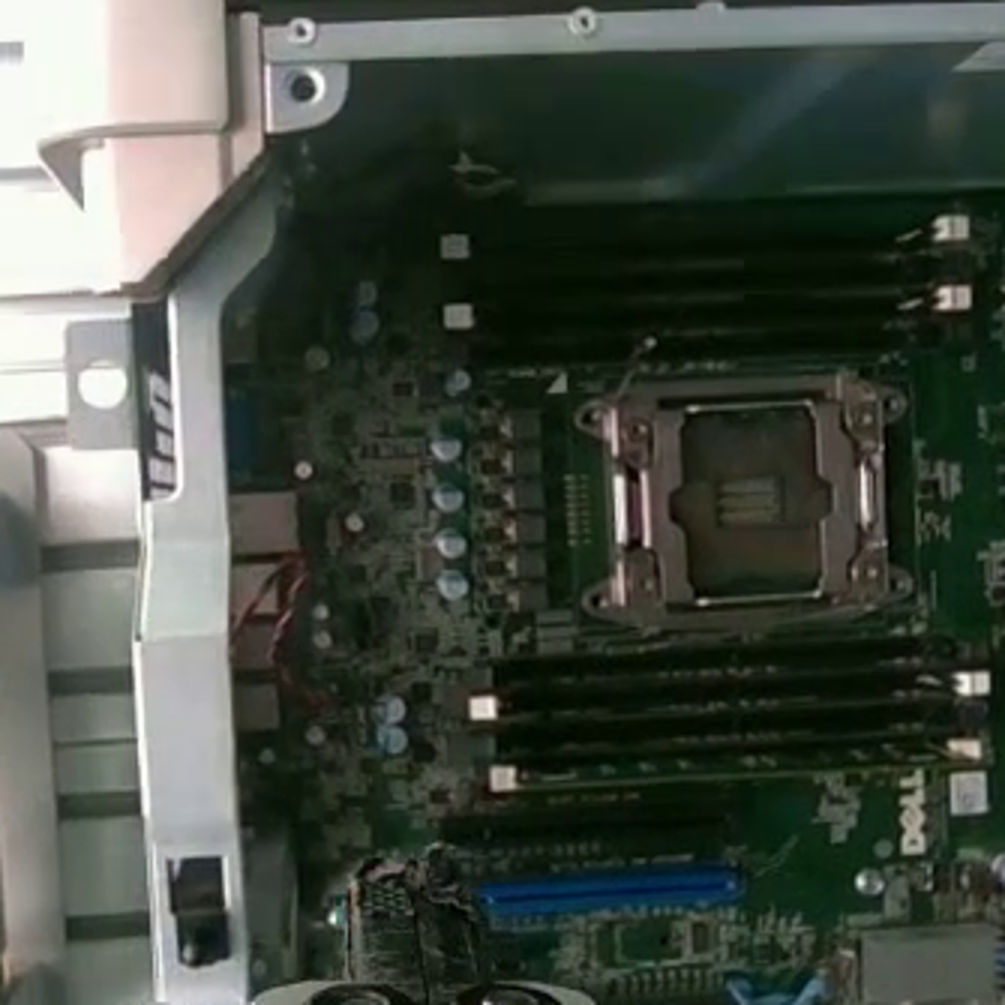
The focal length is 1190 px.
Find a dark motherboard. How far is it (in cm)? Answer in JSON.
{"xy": [715, 577], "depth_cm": 35.8}
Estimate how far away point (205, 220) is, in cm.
21.1
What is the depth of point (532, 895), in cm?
36.0
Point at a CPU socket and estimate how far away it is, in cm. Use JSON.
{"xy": [751, 478], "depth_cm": 35.8}
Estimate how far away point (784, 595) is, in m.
0.36
